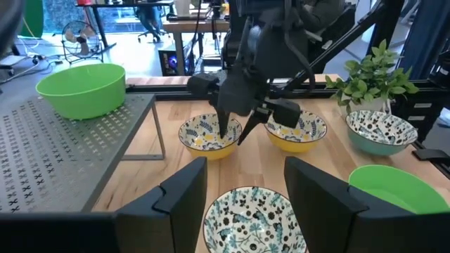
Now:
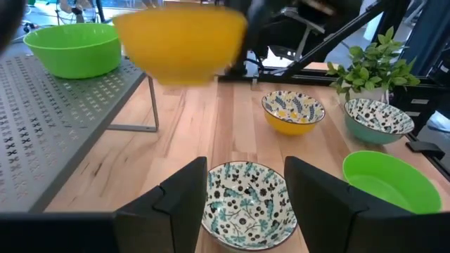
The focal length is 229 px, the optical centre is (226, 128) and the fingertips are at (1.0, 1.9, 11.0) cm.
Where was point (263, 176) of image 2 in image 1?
[270, 200]
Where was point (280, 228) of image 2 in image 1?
[291, 252]
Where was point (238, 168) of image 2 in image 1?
[244, 193]
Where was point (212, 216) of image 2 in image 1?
[223, 244]
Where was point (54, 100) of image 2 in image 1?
[66, 142]
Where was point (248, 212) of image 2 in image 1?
[258, 237]
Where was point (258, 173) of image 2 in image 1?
[265, 197]
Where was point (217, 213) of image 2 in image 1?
[228, 241]
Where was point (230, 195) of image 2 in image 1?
[239, 221]
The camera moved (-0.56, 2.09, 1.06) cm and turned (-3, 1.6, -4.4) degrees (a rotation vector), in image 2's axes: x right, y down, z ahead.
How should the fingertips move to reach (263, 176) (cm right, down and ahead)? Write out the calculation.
Same point in image 1: (270, 200)
Lens distortion: small
Corrected for the turn = (270, 200) rotated by (3, -1.6, 4.4) degrees = (258, 190)
Disparity in y = 190 − 176 = 14 px
Pixels from centre = 190 − 128 = 62 px
Depth = (focal length × move down − pixels from centre × move ahead) ÷ disparity = (229 × 2.09 − 62 × 1.06) ÷ 14 = (478.61 − 65.72) ÷ 14 = 412.89 ÷ 14 = 29.5 cm
Right of the camera = (x − centre x) × depth ÷ focal length = (263 − 226) × 29.5 ÷ 229 = 4.8 cm
Down from the camera = (y − centre y) × depth ÷ focal length = (176 − 128) × 29.5 ÷ 229 = 6.2 cm
Offset = (right, down, depth) − fingertips = (4.8, 6.2, 29.5) − (1.0, 1.9, 11.0) = (3.8, 4.3, 18.5) cm
Would closing now pinch that exact spot? no
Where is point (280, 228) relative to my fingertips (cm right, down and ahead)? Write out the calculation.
Same point in image 1: (291, 252)
Lens distortion: small, but the point shifts too little to triangulate reliably
Estimated depth ≈ 26.0 cm
Right of the camera = (x − centre x) × depth ÷ focal length = (280 − 226) × 26.0 ÷ 229 = 6.1 cm
Down from the camera = (y − centre y) × depth ÷ focal length = (228 − 128) × 26.0 ÷ 229 = 11.4 cm
Offset = (right, down, depth) − fingertips = (6.1, 11.4, 26.0) − (1.0, 1.9, 11.0) = (5.1, 9.5, 15.0) cm
Would closing now pinch that exact spot? no
